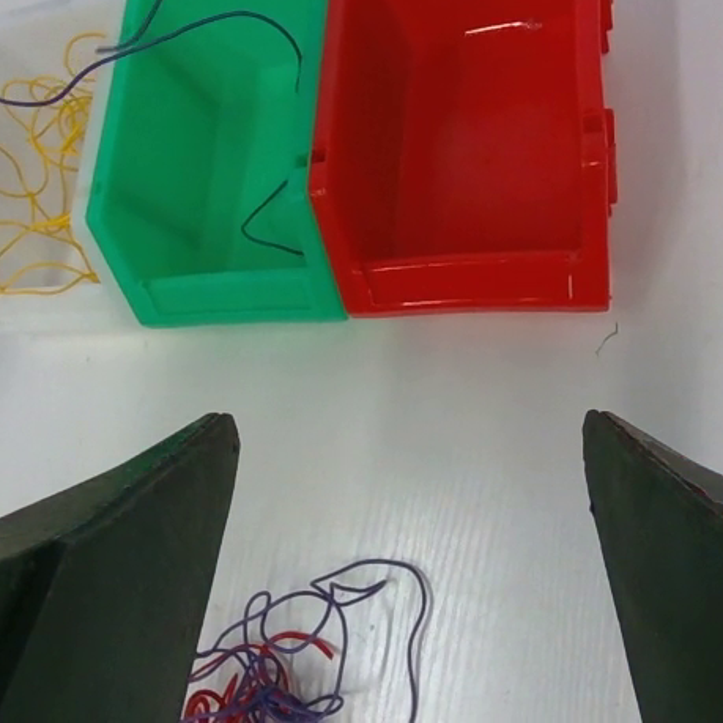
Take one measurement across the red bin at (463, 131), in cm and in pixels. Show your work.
True span ~ 12.2 cm
Edges: (315, 141), (613, 141)
Span in the image = 613 - 315 = 298 px
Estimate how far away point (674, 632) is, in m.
0.10
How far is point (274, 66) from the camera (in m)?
0.41
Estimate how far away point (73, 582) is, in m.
0.08
